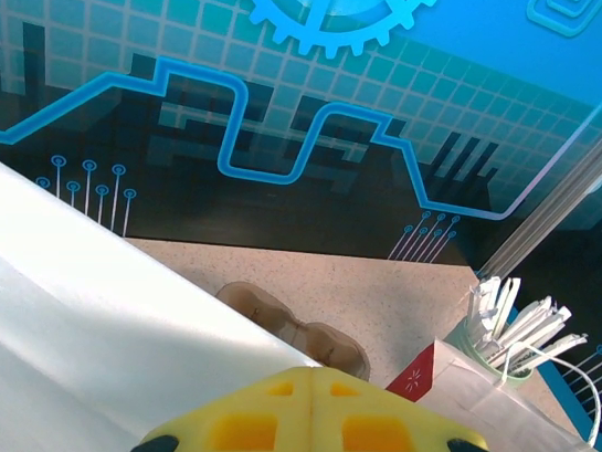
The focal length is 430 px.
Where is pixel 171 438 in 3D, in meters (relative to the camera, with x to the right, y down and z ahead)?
(-0.019, 0.031, 0.062)

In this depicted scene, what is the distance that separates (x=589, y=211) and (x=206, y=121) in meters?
0.719

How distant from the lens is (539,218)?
870mm

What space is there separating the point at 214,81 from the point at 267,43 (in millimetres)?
81

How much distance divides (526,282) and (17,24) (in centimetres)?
96.2

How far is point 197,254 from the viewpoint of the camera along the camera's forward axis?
699 mm

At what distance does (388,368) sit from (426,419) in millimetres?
643

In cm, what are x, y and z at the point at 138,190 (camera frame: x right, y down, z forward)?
(-23.5, -5.1, 62.4)

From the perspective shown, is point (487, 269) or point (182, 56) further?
point (487, 269)

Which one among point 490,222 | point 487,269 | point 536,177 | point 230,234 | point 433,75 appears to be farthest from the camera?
point 487,269

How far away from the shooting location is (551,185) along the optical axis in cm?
83.5

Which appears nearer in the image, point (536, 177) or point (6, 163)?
point (6, 163)

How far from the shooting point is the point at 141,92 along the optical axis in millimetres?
530

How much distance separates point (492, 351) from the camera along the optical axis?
51.3 centimetres

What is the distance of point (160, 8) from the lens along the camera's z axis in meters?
0.473

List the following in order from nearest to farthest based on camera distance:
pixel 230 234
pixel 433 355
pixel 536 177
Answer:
pixel 433 355, pixel 230 234, pixel 536 177

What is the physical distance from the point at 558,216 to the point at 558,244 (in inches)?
2.29

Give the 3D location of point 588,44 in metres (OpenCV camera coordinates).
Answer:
(0.428, -0.270, 0.633)

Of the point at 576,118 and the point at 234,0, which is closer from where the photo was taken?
the point at 234,0

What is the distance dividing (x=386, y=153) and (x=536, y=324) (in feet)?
1.075

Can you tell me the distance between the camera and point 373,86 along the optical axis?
60.1 centimetres

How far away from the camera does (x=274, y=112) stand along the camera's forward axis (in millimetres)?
591

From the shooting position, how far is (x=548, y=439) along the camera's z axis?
34.9 centimetres
